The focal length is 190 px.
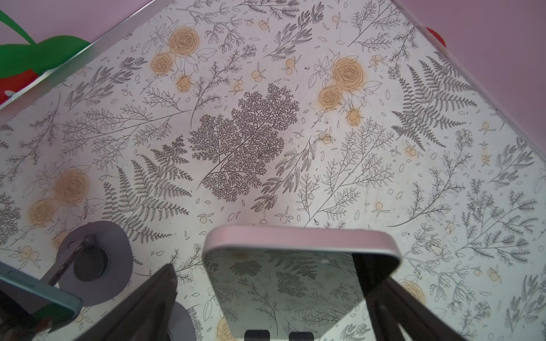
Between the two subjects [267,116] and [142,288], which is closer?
[142,288]

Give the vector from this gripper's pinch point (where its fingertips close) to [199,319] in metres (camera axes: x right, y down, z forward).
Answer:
(-0.077, 0.110, 0.118)

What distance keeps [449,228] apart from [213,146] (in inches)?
11.91

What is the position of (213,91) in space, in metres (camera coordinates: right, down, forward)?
(-0.071, -0.089, 0.247)

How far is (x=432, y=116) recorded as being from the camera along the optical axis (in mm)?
250

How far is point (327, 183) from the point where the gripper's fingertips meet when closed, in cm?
16.1

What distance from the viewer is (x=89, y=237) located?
21.2 centimetres

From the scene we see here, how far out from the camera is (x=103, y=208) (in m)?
0.23

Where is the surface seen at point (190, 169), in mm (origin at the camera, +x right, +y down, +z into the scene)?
(-96, 5, 233)

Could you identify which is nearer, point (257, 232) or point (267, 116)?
point (257, 232)

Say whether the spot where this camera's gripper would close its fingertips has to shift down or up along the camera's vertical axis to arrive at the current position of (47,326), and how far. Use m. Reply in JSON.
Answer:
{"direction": "down", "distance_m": 0.069}

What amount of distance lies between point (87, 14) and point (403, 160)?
1.440ft

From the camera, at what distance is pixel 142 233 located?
8.75 inches

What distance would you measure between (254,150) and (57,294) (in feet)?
0.66

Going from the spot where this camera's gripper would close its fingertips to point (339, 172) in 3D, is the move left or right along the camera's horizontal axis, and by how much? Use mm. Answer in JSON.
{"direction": "right", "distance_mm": 87}

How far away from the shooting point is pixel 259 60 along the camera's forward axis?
0.25 m

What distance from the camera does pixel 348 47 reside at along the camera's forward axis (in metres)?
0.26

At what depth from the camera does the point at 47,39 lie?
0.779ft

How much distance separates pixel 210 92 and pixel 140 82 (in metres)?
0.09

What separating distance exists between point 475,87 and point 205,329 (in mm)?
441

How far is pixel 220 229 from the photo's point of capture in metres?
0.07

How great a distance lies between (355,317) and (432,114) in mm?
255

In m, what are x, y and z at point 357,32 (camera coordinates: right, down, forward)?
(0.120, -0.171, 0.263)

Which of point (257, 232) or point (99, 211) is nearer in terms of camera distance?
point (257, 232)

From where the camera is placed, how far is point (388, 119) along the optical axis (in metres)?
0.25
